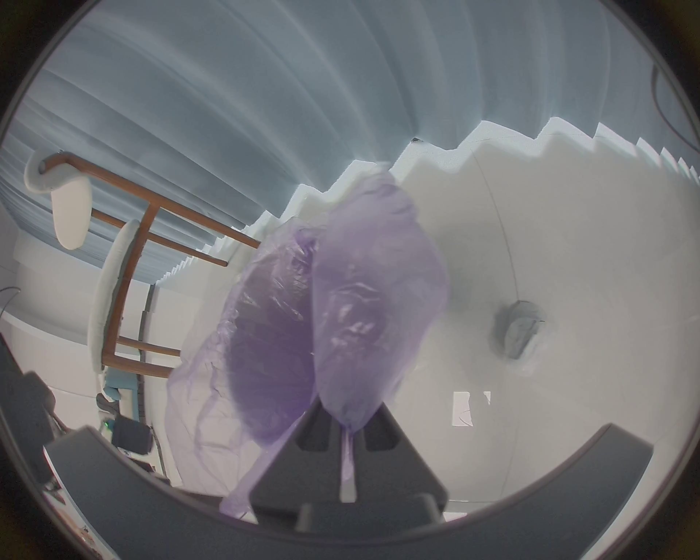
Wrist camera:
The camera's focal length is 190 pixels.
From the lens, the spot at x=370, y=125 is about 31.7 cm away.
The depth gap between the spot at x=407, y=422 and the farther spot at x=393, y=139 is 9.5 cm.
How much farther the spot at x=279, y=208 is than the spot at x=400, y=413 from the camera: 31.0 cm.
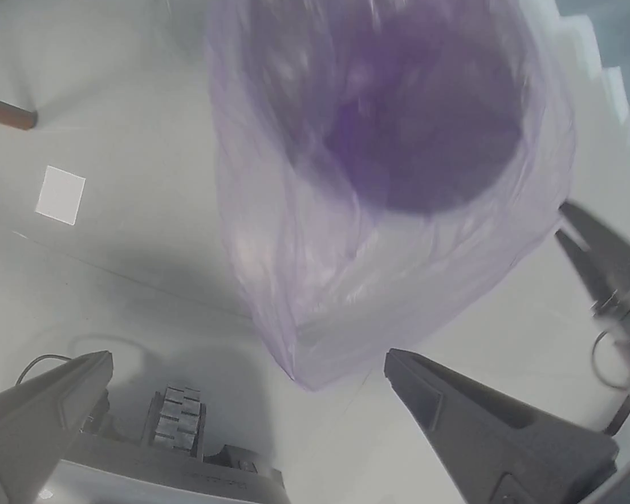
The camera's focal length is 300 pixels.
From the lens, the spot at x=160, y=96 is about 30.9 cm away.
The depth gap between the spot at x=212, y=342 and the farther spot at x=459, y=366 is 18.2 cm.
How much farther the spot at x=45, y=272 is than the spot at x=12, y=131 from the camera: 7.6 cm.
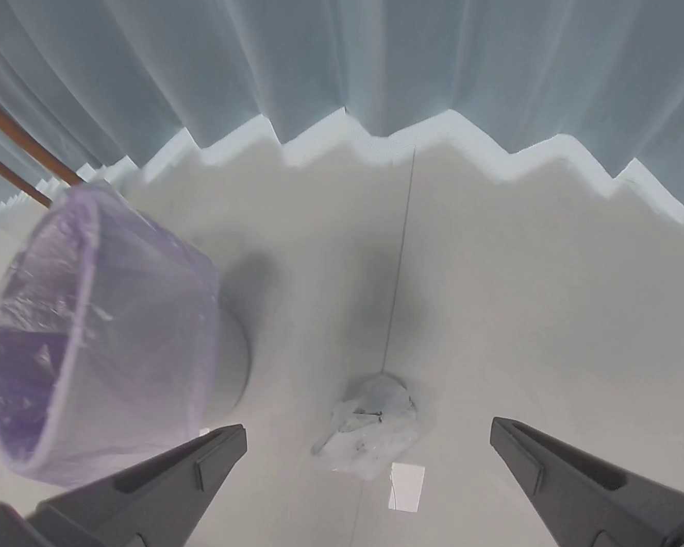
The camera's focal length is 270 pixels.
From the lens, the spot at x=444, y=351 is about 29.0 cm away.
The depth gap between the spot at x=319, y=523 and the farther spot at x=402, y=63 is 7.2 cm.
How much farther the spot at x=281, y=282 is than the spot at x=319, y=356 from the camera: 5.1 cm.
